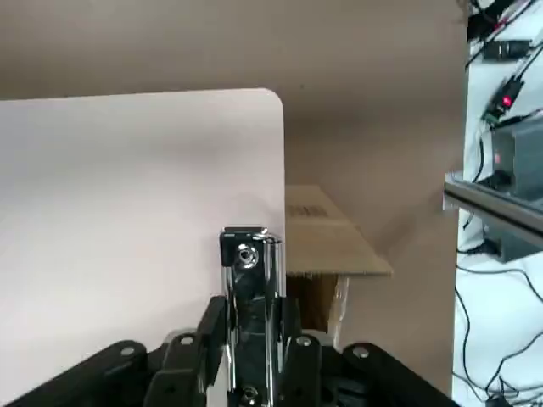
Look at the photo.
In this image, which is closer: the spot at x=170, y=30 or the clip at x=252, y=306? the clip at x=252, y=306
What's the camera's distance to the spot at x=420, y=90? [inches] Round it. 23 inches
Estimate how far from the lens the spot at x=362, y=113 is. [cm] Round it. 58 centimetres
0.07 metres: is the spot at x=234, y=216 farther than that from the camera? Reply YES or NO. YES
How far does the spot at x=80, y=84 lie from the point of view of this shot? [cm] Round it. 52 centimetres
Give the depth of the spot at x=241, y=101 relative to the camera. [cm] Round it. 15 centimetres
